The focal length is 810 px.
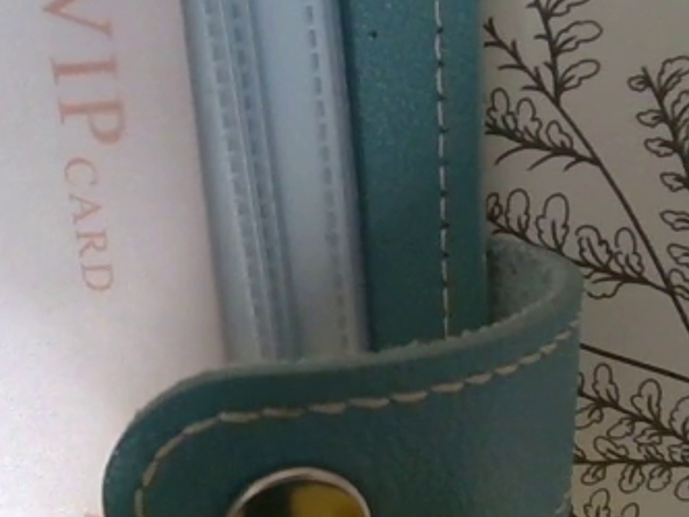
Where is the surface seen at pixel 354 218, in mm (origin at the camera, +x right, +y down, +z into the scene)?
(1, -4, 81)

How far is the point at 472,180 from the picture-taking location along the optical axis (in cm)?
7.8

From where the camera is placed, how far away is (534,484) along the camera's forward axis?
0.07 metres

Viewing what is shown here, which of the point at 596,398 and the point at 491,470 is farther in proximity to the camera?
the point at 596,398

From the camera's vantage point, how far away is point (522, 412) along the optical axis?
6.2 cm

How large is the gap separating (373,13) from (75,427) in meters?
0.05

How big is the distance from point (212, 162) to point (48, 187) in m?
0.02

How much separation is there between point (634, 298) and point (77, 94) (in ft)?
0.19

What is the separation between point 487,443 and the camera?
6.1 centimetres

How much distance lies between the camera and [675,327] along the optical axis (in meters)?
0.08

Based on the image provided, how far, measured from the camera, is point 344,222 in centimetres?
8.0

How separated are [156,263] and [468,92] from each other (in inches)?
1.37

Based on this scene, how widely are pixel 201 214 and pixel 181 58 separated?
0.01m

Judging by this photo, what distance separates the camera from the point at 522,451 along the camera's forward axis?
0.208 feet

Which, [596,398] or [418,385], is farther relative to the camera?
[596,398]

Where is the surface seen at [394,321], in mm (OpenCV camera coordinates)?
(5, 6, 83)

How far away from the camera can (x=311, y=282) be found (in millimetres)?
82

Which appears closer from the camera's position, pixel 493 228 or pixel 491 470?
pixel 491 470

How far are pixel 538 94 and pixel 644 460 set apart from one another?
3.9 cm

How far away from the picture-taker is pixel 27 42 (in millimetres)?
76

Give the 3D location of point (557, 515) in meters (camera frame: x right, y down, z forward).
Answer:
(0.018, 0.022, 0.070)
